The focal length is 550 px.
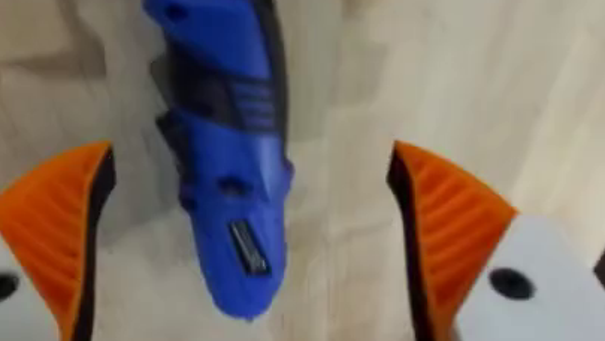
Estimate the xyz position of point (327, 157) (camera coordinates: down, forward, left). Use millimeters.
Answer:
(-7, 306, -14)

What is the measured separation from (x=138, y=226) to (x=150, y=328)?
104 mm

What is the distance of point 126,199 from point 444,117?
18.2cm

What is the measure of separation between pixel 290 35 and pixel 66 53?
0.094 m

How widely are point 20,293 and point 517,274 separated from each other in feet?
0.358

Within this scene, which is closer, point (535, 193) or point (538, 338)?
point (538, 338)

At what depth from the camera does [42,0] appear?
185 millimetres

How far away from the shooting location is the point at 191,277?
334 millimetres

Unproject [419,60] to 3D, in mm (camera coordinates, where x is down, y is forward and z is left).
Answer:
(-56, 282, -58)

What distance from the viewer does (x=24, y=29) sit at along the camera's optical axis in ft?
0.622

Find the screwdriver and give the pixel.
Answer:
(224, 139)

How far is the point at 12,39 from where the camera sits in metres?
0.190

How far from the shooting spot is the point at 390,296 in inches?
17.83

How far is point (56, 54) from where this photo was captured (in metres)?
0.201

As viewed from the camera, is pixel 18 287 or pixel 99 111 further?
pixel 99 111

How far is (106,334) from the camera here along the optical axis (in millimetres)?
342

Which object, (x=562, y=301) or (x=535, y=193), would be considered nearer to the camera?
(x=562, y=301)

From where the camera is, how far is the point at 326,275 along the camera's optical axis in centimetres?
39.3
